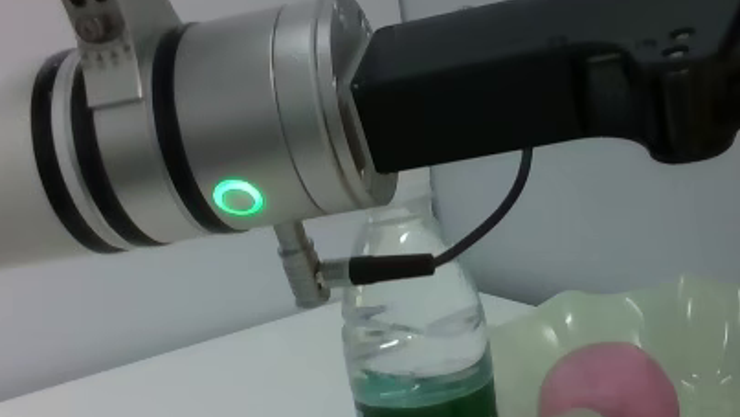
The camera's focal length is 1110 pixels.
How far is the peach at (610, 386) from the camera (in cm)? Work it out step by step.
Actual size ~ 6.1 cm
Edges: (548, 374), (675, 399)
Size in the image = sqrt((675 - 548)**2 + (399 - 374)**2) = 129 px
Distance from the camera = focal length * actual size / size in the image = 1110 * 6.1 / 129 = 52.5 cm
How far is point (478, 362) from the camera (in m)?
0.44
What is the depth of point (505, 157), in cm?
85.7
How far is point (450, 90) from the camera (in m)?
0.30
